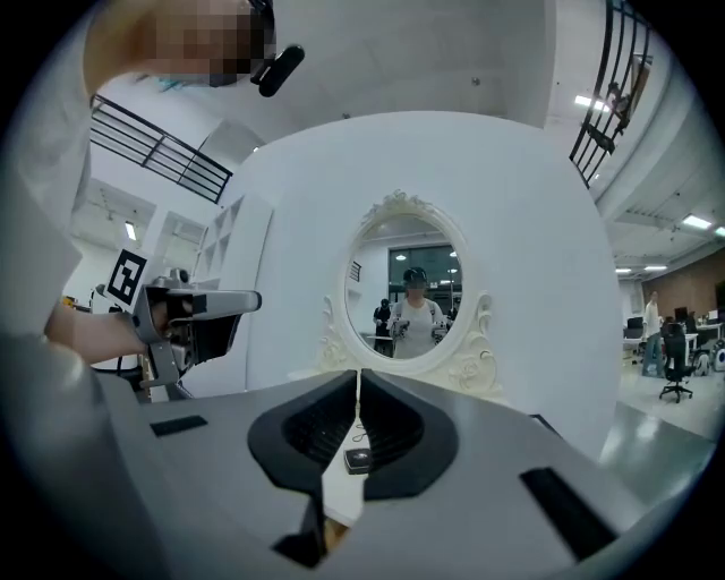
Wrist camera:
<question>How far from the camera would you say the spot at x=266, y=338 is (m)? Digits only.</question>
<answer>0.917</answer>
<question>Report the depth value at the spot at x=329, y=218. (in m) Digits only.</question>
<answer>0.861</answer>
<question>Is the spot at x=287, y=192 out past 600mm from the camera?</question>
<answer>yep</answer>
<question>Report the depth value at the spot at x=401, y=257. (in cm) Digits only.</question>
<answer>67.2</answer>
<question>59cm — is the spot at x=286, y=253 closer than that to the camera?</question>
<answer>nope</answer>
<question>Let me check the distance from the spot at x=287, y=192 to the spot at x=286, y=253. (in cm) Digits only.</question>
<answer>58.7</answer>
